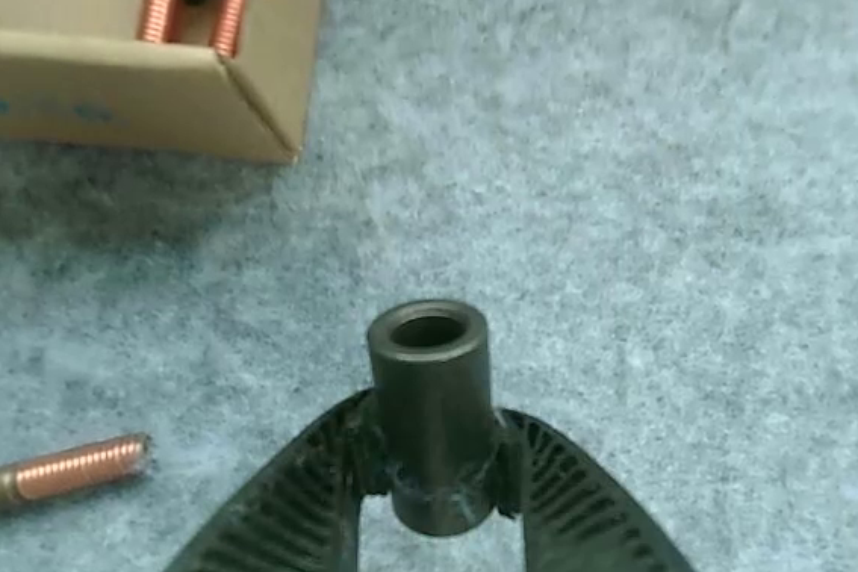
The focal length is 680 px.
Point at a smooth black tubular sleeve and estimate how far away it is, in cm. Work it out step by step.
Position in the image: (447, 483)
Opposite edges: (378, 424), (494, 412)
Size in pixels = √((494 - 378)² + (424 - 412)²) = 117 px
Actual size ≈ 1.8 cm
Depth = focal length · actual size / size in pixels = 680 · 1.8 / 117 = 10.5 cm
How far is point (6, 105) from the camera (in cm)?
14.9
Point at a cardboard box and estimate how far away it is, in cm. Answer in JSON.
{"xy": [70, 77], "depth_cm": 13.3}
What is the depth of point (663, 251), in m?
0.170
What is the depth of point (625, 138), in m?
0.174
